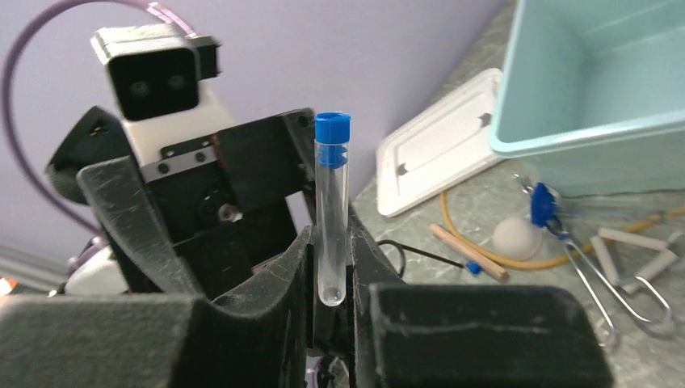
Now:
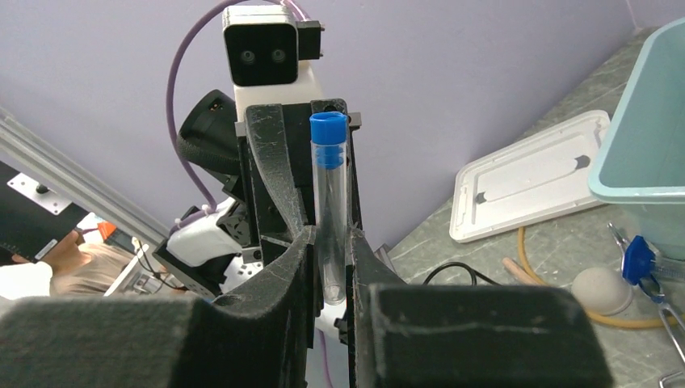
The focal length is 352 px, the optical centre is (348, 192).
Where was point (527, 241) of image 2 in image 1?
[449, 204]
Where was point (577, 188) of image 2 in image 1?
[485, 146]
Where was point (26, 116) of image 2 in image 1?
out of view
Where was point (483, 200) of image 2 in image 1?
[404, 171]
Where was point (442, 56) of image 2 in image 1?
[340, 33]
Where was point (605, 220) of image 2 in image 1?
[512, 172]
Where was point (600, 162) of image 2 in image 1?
[496, 120]
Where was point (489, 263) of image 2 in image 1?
[419, 232]
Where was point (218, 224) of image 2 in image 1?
[111, 258]
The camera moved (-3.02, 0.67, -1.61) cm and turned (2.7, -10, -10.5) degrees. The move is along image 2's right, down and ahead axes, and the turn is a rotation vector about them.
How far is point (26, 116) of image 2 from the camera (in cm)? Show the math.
In image 1: out of view, so can't triangulate
Estimated depth: about 59.9 cm
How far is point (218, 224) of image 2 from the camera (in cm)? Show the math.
In image 1: (111, 258)
Lens distortion: small
Corrected for the turn = (111, 258) rotated by (-2.7, 10, 10.5) degrees = (182, 233)
Parallax in x = 182 - 218 = -36 px
Pixels from centre = 182 - 348 = -166 px
Depth = (focal length * move right - pixels from centre * move ahead) / parallax = (352 * (-3.02) - (-166) * (-1.61)) / (-36) = (-1063.04 - 267.26) / (-36) = -1330.3 / (-36) = 37.0 cm
